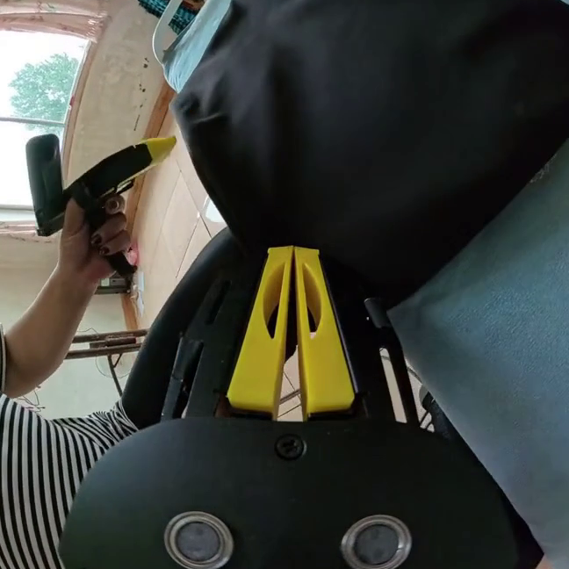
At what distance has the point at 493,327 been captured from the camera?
0.131 m

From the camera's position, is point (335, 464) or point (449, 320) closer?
point (335, 464)

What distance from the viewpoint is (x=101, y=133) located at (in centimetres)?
229.9

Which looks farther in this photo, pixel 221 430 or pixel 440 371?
pixel 440 371

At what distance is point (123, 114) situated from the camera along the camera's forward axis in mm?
2268

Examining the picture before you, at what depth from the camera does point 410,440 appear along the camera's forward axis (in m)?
0.048

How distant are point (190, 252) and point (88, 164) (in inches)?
93.54

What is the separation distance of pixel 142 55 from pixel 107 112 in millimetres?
836

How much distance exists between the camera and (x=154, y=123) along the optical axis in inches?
100.96

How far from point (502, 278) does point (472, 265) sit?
0.023m

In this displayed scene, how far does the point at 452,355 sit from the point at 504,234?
92mm

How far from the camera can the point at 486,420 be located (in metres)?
0.133

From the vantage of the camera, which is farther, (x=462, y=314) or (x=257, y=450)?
(x=462, y=314)

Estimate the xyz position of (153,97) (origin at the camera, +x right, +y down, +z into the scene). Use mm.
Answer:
(-1705, -2309, 2291)

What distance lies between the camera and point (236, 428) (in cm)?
5.2

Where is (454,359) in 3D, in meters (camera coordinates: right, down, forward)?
(0.122, 0.058, 0.151)

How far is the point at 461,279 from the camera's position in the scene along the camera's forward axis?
0.143 metres
